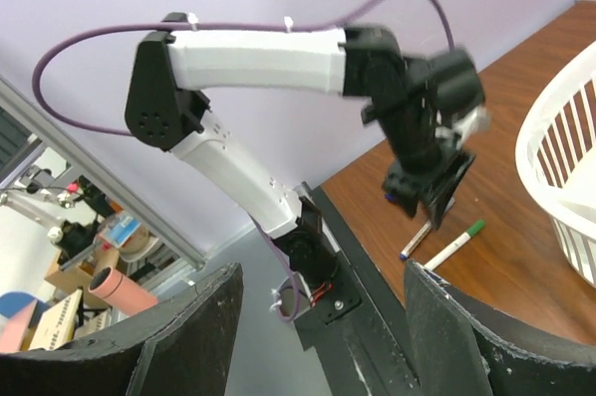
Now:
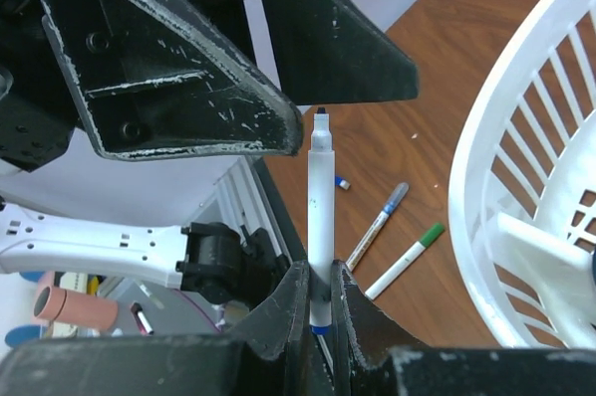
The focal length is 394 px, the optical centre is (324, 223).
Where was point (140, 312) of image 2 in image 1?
hidden
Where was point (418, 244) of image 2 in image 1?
[465, 234]
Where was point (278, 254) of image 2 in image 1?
[337, 250]
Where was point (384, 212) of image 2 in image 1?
hidden
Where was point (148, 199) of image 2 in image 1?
[216, 205]
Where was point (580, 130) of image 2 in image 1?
[584, 159]
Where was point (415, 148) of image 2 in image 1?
hidden
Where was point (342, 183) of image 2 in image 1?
hidden
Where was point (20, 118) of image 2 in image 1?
moved
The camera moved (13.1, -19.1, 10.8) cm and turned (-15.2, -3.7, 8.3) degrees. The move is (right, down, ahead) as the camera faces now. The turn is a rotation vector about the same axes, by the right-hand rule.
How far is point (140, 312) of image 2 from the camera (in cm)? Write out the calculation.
Same point in image 1: hidden, so can't triangulate
Estimated depth ≈ 74.5 cm
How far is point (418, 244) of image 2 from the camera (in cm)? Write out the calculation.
Same point in image 1: (465, 234)
Lens distortion: small
With the camera's turn undone = (465, 234) rotated by (15.2, 3.7, -8.3) degrees = (492, 103)
Parallax in y = 103 - 244 = -141 px
Pixels from centre = 103 - 223 = -120 px
Depth = (focal length * move down - pixels from centre * move ahead) / parallax = (394 * (-19.1) - (-120) * 10.8) / (-141) = (-7525.4 - (-1296)) / (-141) = -6229.4 / (-141) = 44.2 cm
